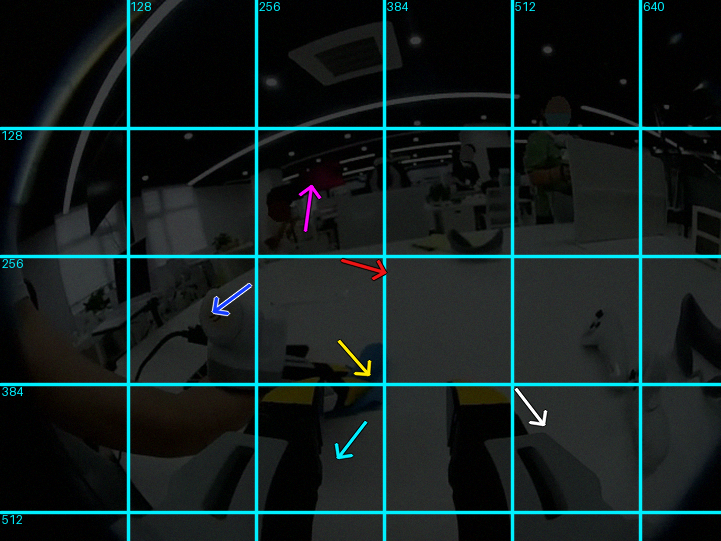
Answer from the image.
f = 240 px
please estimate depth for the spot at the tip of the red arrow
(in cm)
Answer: 69.6 cm.
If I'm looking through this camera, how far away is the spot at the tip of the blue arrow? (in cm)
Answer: 13.5 cm.
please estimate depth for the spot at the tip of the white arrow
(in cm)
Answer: 15.1 cm.
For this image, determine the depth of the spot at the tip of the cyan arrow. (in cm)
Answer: 17.7 cm.
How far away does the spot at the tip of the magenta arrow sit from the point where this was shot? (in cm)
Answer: 292.6 cm.
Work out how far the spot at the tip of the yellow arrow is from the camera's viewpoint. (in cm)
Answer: 26.8 cm.
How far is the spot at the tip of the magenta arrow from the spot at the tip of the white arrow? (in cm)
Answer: 324.2 cm.
